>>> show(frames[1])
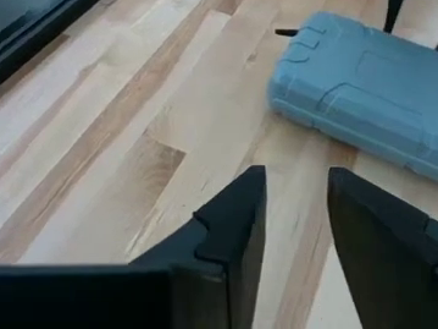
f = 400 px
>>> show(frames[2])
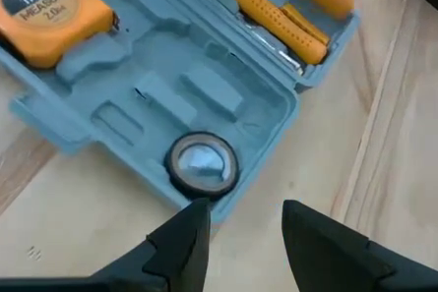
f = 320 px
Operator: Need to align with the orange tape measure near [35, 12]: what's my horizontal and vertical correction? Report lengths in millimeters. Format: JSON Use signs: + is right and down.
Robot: {"right_mm": -118, "down_mm": -72}
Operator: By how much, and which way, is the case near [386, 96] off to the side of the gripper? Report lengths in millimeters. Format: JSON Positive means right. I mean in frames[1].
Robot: {"right_mm": 88}
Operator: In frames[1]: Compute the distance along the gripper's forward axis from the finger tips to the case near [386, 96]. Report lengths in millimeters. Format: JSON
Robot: {"answer_mm": 217}
